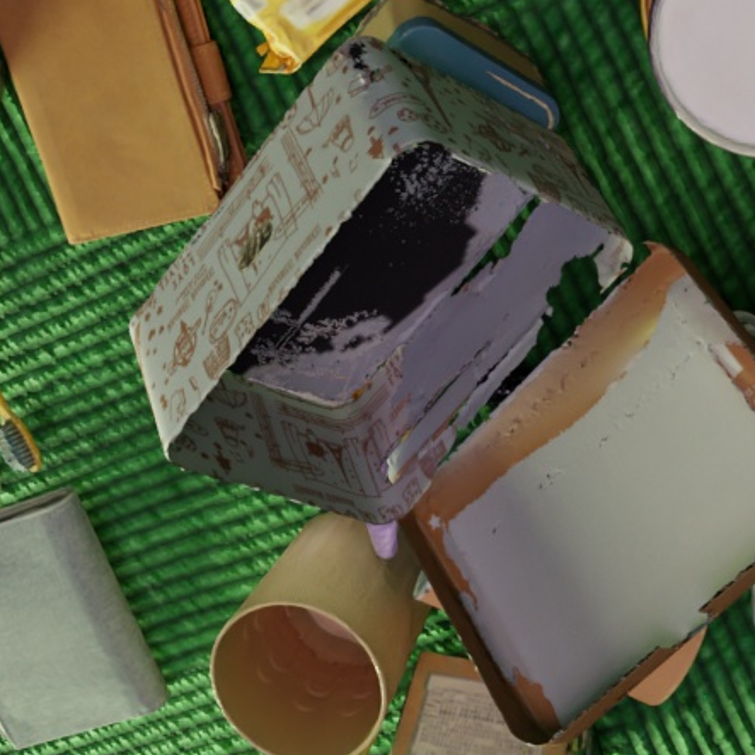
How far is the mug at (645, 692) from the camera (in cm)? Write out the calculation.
Edge pixels: (413, 594), (699, 652)
Real size ≈ 13.6 cm
Size in the image = √((699 − 413)² + (652 − 594)²) = 292 px
Focal length ≈ 1560 px
Distance = focal length × real size ÷ size in the image = 1560 × 13.6 ÷ 292 = 72.7 cm
